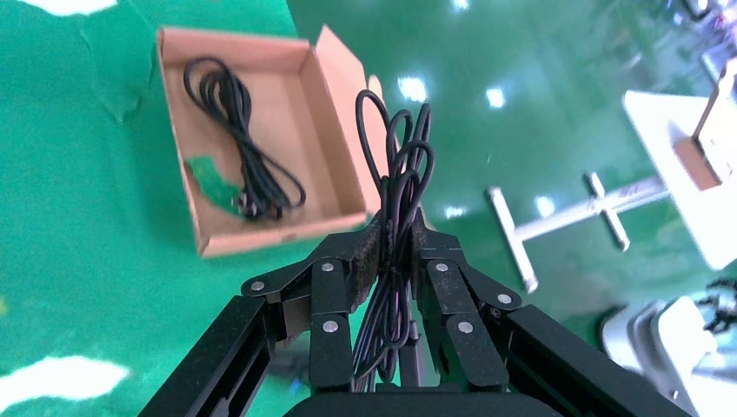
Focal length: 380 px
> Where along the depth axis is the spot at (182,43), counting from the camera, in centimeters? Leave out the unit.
41
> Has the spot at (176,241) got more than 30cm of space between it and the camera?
yes
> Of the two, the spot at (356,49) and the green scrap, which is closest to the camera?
green scrap
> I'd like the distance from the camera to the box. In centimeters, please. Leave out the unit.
49
